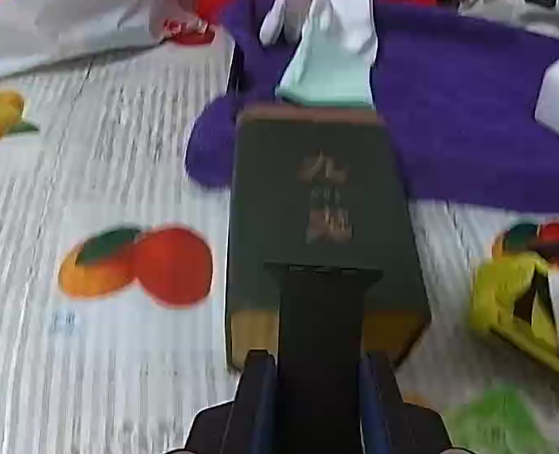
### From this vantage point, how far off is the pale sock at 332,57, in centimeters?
35.6 centimeters

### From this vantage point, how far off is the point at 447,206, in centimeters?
31.0 centimeters

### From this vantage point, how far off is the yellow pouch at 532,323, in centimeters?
23.7 centimeters

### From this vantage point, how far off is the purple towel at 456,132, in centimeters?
35.7 centimeters

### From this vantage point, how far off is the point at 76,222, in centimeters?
27.9 centimeters

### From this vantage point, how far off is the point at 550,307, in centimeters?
25.1 centimeters

